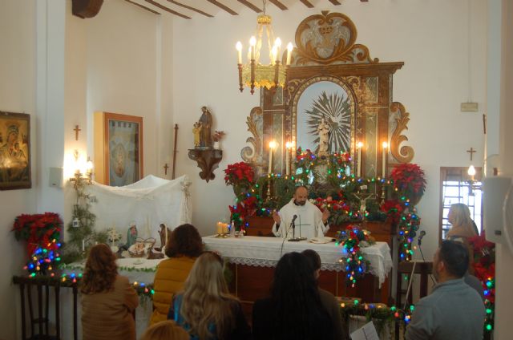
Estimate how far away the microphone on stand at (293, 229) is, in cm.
807.8
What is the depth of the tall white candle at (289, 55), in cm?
808.6
